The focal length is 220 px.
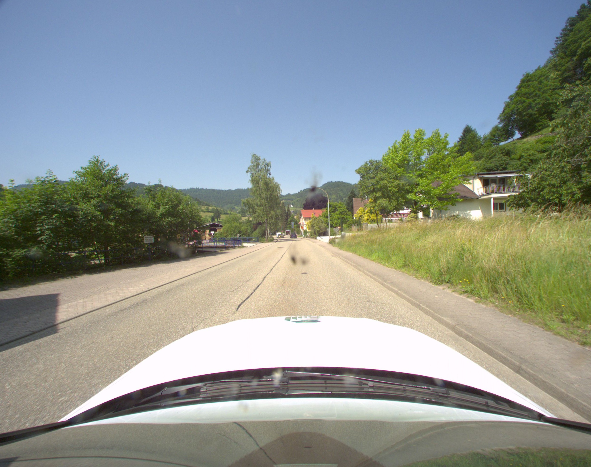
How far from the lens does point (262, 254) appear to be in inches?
692

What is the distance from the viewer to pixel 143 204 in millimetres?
15959

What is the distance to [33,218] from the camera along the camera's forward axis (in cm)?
1057

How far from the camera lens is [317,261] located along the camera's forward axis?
12105 millimetres

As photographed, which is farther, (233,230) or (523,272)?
(233,230)

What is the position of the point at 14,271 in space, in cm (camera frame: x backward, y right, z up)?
(-928, -1198, -164)

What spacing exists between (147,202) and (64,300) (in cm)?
1325

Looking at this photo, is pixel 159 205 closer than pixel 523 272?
No

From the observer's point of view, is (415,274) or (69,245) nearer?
(415,274)

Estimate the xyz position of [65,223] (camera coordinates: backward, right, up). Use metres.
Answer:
(-13.54, -14.31, 0.55)

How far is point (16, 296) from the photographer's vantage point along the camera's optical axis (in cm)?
739

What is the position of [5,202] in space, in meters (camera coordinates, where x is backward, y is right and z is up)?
(-10.99, -14.65, 1.46)

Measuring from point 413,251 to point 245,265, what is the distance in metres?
7.78

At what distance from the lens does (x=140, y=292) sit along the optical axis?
6520 mm

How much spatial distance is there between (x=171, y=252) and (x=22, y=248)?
27.7 feet

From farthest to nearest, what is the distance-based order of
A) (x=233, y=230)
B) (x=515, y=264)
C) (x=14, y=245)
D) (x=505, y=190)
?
(x=233, y=230)
(x=505, y=190)
(x=14, y=245)
(x=515, y=264)

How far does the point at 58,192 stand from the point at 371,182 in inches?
902

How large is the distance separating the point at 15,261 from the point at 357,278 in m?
14.3

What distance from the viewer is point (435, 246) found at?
281 inches

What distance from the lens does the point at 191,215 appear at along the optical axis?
1906 centimetres

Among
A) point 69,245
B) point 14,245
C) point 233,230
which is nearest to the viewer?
point 14,245

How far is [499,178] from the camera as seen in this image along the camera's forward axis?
2629 centimetres

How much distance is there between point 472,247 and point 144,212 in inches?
766
